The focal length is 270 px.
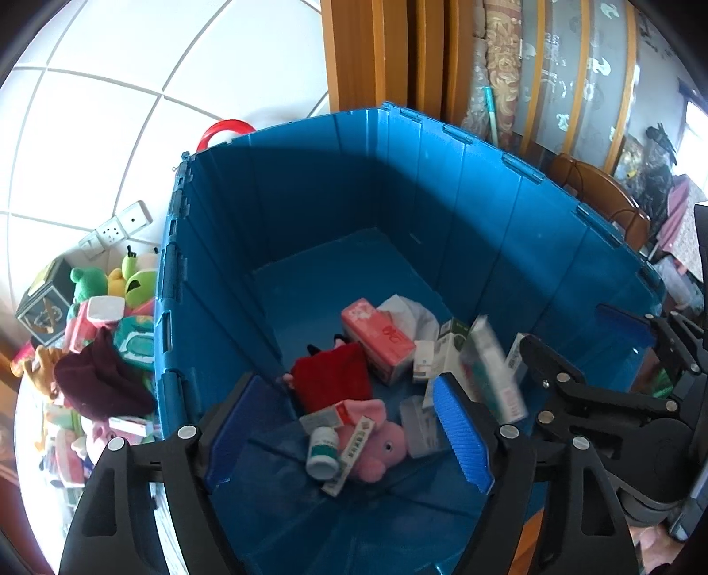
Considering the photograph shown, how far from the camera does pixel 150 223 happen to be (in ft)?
2.04

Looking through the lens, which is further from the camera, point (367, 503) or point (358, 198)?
point (358, 198)

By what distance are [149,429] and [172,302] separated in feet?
0.94

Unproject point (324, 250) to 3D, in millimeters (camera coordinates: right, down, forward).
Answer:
(-56, -118, 611)

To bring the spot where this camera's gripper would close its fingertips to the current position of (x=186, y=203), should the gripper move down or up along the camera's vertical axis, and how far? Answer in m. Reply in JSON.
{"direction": "up", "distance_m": 0.142}

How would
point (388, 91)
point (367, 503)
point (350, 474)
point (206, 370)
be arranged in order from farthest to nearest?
point (388, 91) → point (367, 503) → point (350, 474) → point (206, 370)

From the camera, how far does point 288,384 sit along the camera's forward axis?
0.36m

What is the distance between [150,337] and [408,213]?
20.98 inches

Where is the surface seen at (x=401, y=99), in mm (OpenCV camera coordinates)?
(147, -572, 603)

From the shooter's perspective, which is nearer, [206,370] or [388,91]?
[206,370]

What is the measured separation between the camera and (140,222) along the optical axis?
23.39 inches

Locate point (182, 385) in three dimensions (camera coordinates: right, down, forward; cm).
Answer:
(-8.5, 4.3, 11.7)

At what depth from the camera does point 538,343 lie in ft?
0.41

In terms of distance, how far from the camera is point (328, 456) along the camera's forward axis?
0.25 meters

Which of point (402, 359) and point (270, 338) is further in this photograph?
point (270, 338)

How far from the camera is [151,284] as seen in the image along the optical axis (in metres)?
0.47

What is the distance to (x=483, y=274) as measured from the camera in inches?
14.90

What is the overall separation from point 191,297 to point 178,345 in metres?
0.06

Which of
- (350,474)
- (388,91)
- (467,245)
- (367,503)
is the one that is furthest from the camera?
(388,91)

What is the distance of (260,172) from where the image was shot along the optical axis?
0.45m

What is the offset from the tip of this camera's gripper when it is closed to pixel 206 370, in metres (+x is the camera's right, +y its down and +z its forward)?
(-0.088, 0.008, 0.019)

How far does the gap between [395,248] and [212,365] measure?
1.661ft

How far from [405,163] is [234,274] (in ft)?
1.17

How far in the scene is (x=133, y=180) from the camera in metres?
0.51

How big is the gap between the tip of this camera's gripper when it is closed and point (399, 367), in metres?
0.25

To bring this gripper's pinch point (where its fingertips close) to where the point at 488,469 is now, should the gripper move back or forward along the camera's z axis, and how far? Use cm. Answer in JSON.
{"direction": "back", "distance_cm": 6.9}

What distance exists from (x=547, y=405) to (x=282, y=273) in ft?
1.80
